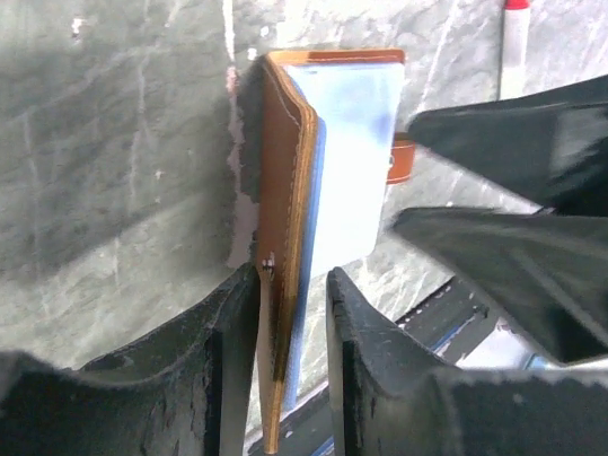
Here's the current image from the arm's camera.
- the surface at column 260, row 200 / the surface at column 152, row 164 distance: 2.0 in
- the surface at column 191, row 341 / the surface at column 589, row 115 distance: 5.9 in
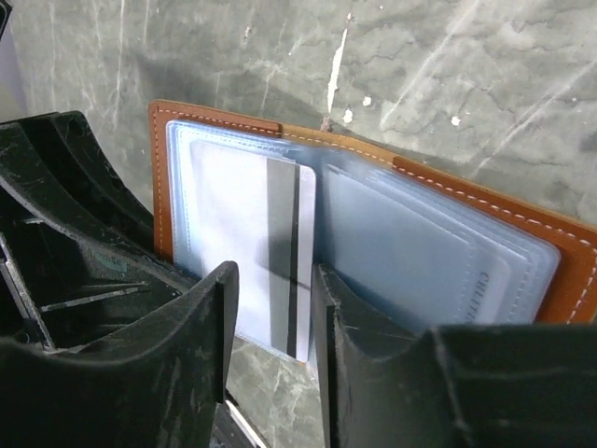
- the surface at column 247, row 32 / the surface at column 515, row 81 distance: 4.0 in
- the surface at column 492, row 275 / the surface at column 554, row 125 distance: 1.5 in
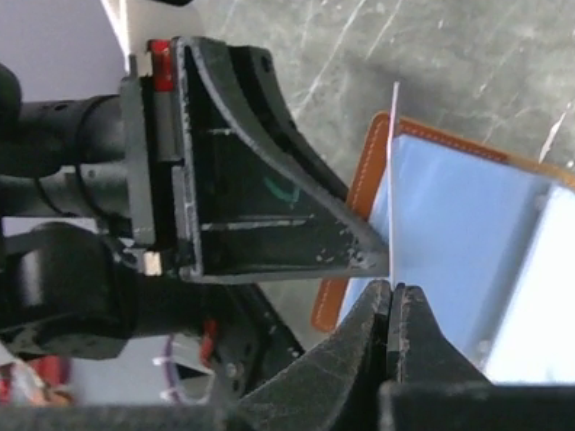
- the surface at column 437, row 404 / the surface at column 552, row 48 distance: 10.3 in
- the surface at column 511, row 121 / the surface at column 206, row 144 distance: 5.3 in
